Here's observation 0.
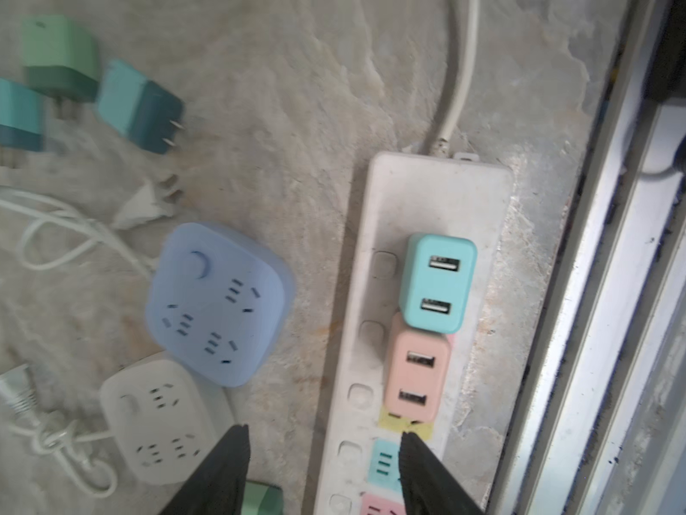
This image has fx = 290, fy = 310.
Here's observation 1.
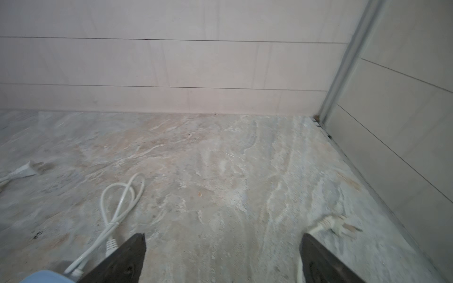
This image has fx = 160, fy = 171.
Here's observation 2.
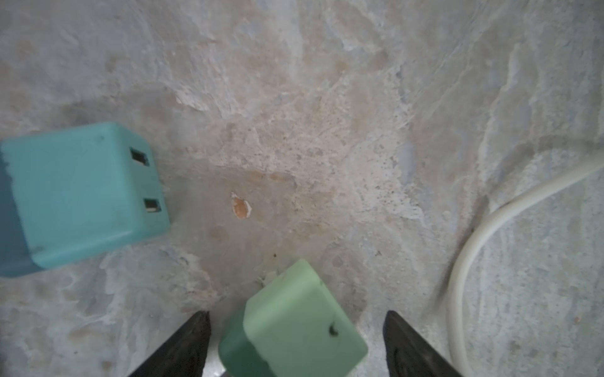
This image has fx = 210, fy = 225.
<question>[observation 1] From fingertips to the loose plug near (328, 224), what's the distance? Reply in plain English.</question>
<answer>Approximately 246 mm.</answer>
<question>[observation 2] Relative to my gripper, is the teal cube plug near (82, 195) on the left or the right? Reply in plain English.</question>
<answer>Left!</answer>
